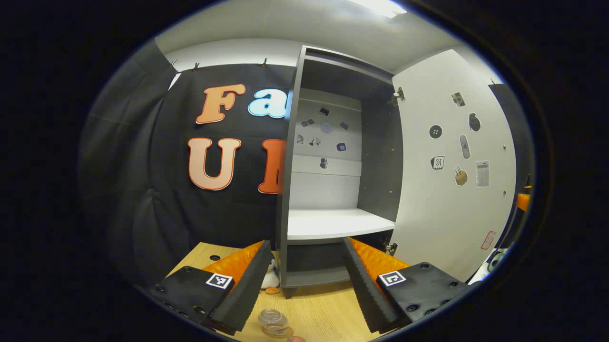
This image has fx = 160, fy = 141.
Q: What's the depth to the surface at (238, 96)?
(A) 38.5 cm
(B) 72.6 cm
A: (B) 72.6 cm
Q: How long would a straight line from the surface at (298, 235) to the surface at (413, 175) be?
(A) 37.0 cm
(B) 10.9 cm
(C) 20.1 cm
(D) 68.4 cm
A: (A) 37.0 cm
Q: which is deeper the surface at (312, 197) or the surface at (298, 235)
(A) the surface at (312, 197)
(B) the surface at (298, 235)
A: (A) the surface at (312, 197)
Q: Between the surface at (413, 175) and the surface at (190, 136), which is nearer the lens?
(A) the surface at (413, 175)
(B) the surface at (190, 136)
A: (A) the surface at (413, 175)
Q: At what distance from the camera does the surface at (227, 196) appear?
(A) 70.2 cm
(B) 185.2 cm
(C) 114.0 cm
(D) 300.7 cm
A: (A) 70.2 cm
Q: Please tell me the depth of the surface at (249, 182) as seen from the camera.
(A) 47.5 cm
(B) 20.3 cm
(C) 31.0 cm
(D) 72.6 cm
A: (D) 72.6 cm
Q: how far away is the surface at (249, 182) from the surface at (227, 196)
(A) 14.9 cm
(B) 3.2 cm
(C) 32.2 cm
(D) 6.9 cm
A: (A) 14.9 cm
